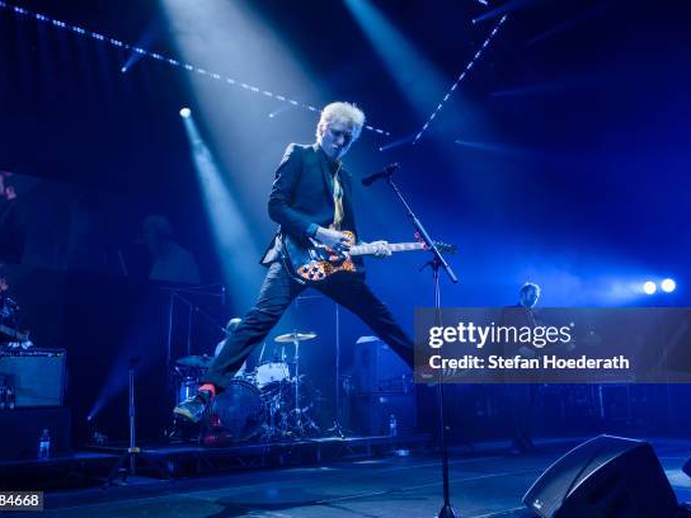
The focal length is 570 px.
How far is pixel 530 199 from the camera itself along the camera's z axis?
11430mm

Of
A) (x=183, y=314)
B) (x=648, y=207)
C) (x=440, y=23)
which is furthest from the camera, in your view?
(x=648, y=207)

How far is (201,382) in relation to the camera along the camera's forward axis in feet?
10.2

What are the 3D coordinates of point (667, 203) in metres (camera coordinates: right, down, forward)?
(6.33, -1.09, 11.19)

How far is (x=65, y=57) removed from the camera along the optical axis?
7.13m

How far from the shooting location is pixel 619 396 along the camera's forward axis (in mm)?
11067

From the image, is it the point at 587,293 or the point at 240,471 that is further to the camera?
the point at 587,293

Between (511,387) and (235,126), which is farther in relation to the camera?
(235,126)

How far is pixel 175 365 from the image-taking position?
7585 millimetres

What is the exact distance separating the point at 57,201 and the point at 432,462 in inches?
240

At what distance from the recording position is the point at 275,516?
11.4 feet

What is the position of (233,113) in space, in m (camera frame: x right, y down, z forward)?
(-1.78, -2.30, 9.00)

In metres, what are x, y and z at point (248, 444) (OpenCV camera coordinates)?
(-1.15, 2.21, 6.75)

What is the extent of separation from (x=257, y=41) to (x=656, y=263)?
30.5 ft

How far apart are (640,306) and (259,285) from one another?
8.05 m

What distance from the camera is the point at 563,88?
30.1 feet

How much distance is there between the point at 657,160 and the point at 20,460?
11.0 meters

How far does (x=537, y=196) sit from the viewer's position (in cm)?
1139

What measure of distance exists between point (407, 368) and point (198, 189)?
4.52 meters

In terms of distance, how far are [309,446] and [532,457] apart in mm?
2645

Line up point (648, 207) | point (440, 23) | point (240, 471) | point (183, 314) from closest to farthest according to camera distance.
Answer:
point (240, 471), point (440, 23), point (183, 314), point (648, 207)

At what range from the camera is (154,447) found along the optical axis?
651cm
